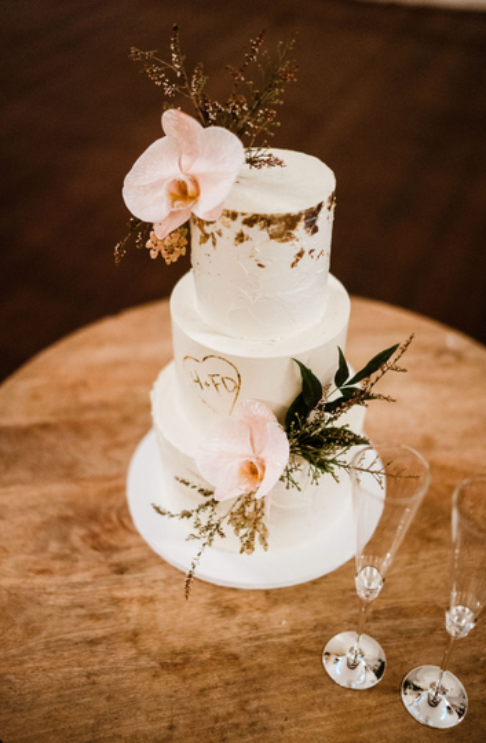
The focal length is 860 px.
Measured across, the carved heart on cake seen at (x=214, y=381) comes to 64 millimeters.
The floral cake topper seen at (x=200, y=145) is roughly 158 millimeters across.
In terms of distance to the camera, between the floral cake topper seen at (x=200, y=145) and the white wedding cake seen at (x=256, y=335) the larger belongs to the white wedding cake.
